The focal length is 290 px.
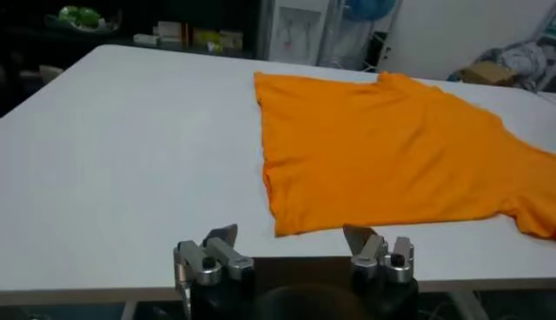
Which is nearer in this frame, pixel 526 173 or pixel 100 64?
pixel 526 173

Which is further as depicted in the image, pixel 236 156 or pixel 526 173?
pixel 526 173

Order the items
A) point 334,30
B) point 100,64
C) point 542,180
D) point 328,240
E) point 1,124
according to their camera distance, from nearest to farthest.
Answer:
point 328,240 < point 1,124 < point 542,180 < point 100,64 < point 334,30

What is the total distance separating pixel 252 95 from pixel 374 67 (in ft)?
5.127

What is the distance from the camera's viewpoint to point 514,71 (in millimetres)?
2052

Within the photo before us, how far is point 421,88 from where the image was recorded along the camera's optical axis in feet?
2.367

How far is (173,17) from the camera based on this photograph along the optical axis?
1.799 meters

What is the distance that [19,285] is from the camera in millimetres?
228

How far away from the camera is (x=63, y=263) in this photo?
24.6cm

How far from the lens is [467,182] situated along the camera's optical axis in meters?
0.427

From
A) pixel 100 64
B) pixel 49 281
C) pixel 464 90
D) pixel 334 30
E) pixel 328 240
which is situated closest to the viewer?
pixel 49 281

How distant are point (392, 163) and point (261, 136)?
208 mm

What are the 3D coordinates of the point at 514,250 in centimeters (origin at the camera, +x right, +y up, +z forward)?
(27.7, -10.4, 33.4)

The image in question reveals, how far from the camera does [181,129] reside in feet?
1.438

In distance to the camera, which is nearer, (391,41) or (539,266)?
(539,266)

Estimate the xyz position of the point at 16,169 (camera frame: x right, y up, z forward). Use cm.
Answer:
(-30.5, -0.7, 32.6)

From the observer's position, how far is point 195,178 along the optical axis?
35.6cm

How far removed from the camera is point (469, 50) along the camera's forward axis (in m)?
2.201

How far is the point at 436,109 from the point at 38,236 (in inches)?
28.15

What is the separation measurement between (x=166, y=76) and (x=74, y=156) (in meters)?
0.282

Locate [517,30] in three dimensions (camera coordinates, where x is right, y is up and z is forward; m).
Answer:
(1.795, 0.997, 2.144)

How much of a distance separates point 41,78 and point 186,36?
92.8 cm

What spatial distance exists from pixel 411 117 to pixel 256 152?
35.4 cm
